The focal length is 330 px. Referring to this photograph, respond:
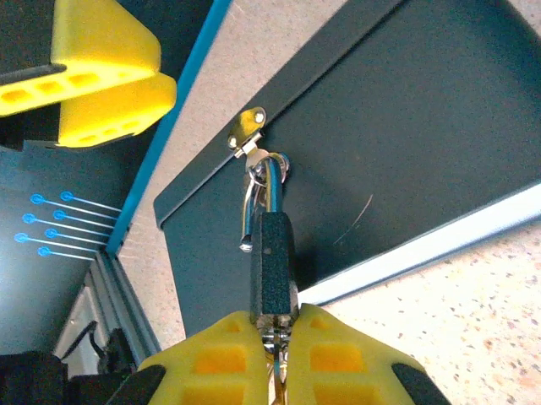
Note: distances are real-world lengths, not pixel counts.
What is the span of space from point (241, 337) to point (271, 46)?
39.3 cm

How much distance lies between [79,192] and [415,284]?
583mm

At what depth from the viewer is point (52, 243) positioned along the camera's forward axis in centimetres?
58.9

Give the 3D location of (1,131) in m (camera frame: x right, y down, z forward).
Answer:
(-0.126, -0.035, 0.152)

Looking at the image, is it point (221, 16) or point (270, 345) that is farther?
point (221, 16)

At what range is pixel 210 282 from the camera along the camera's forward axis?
151 millimetres

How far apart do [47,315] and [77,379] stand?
34.1cm

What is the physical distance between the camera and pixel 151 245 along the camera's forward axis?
0.483 meters

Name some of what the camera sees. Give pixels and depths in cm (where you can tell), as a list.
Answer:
- padlock [275,261]: 8.4 cm
- hasp [247,129]
- key [275,337]: 7.8 cm

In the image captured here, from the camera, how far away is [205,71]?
20.31 inches

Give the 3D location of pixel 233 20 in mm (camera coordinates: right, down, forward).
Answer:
(-57, -281, 497)

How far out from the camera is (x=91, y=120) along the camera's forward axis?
0.163 m

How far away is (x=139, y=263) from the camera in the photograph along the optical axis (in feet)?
1.630

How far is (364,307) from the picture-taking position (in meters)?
0.224

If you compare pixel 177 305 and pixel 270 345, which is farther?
pixel 177 305

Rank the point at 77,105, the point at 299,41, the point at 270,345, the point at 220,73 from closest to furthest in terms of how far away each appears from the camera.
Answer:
the point at 270,345 → the point at 77,105 → the point at 299,41 → the point at 220,73

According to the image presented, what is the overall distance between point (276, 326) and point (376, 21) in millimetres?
112

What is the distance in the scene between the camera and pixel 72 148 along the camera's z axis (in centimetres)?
17.6
